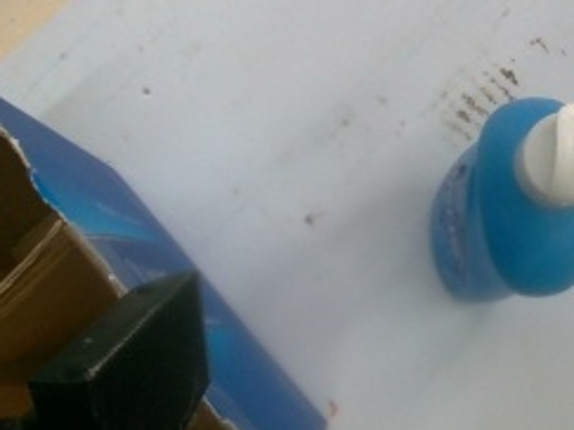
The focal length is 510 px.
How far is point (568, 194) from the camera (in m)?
0.181
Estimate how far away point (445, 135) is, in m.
0.371
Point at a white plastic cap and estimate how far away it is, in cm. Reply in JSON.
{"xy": [563, 152], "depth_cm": 17.5}
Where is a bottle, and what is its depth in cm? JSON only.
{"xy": [518, 206], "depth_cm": 19.8}
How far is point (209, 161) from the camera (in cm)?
37.2
